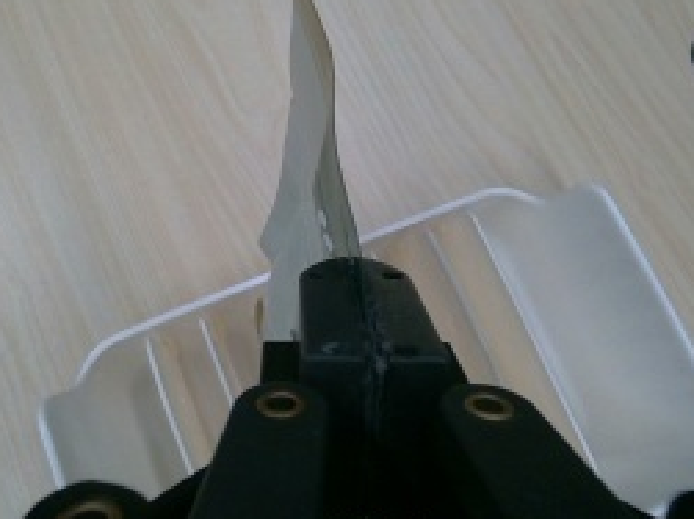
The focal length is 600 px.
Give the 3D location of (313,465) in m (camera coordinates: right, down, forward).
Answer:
(-0.004, 0.021, 0.062)

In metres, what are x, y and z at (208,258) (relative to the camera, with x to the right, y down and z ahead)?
(-0.074, -0.001, 0.316)

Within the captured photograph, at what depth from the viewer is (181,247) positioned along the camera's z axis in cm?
31.5

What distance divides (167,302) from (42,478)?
0.346 ft

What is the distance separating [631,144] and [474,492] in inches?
14.07

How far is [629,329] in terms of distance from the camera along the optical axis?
27.6 centimetres

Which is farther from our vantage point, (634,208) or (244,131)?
(634,208)

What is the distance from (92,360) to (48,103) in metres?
0.150

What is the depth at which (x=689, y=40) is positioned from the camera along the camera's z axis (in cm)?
39.4

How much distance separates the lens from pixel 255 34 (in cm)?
34.8

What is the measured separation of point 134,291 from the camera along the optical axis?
0.306 metres

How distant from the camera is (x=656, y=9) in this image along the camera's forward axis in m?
0.394

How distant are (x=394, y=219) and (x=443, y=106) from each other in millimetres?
76

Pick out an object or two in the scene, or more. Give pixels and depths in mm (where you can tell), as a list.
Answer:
- tray [617, 332]: 284 mm
- packet [313, 139]

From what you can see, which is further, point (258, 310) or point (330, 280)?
point (258, 310)

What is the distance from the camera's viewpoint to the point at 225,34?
34.5 cm

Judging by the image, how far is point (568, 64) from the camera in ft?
1.232

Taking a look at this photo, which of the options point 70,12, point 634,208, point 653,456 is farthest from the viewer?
point 634,208
